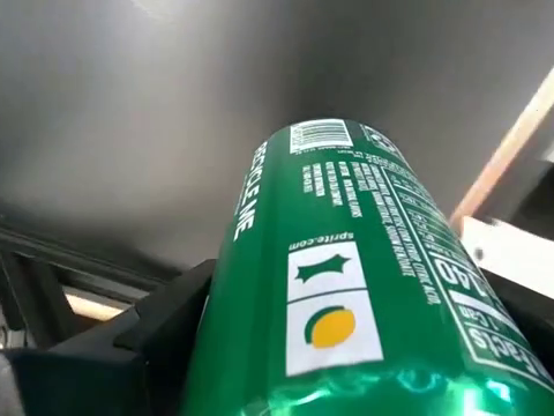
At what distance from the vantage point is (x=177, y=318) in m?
0.07

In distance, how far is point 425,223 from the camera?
0.07m

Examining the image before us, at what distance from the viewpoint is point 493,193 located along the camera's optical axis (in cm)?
20.1

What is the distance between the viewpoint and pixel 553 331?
0.201ft

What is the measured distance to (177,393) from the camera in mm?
73

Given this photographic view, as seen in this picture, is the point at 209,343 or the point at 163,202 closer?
the point at 209,343

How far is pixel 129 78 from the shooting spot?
18.3 centimetres

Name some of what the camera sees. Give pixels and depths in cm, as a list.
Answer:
- green can (344, 232): 6.8 cm

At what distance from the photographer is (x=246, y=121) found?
0.19 m

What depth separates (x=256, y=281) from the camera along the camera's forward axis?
65 millimetres

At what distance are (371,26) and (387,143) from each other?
0.09 meters

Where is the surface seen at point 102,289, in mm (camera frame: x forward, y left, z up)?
(229, 104, -49)

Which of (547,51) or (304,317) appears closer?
(304,317)

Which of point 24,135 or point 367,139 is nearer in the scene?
point 367,139

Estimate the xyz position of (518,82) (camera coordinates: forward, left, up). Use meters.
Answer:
(0.174, -0.118, 0.061)

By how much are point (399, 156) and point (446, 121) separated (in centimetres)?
9.8

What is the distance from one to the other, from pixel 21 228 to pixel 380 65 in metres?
0.22

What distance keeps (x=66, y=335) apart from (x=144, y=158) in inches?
3.63
